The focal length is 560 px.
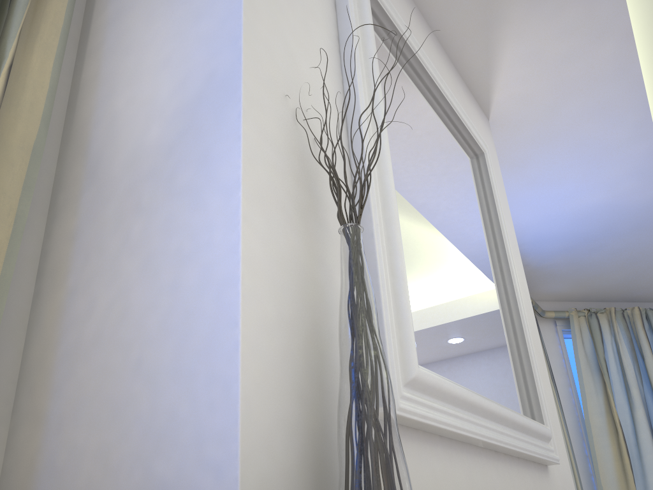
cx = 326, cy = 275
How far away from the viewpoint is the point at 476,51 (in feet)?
5.78

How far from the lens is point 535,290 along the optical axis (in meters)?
3.53

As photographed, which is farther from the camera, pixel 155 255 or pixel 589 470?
pixel 589 470

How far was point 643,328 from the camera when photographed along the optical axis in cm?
358

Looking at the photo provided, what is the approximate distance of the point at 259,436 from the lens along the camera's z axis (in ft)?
1.70

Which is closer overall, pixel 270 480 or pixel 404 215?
pixel 270 480

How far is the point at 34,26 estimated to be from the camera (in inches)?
33.5

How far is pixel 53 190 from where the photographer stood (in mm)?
863

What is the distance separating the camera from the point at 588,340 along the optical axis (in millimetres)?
3536

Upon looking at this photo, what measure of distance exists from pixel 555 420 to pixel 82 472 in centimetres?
131

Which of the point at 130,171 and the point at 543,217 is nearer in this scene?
the point at 130,171

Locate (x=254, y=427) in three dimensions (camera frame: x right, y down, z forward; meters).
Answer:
(-0.07, 0.14, 0.52)

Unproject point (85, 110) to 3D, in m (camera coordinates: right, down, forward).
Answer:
(-0.38, -0.26, 0.90)

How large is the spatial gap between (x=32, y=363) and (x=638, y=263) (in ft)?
11.0

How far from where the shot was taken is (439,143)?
1325 mm

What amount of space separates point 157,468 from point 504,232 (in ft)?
3.99

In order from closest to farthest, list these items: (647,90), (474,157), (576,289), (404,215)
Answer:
1. (404,215)
2. (474,157)
3. (647,90)
4. (576,289)

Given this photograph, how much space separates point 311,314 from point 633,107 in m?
1.90

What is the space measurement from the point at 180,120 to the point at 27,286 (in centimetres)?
32

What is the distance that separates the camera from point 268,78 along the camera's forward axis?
732 mm

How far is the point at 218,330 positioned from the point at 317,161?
29cm

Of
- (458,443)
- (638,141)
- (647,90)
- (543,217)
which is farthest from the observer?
(543,217)

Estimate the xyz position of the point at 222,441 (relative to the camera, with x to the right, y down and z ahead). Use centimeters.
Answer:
(-9, 15, 51)
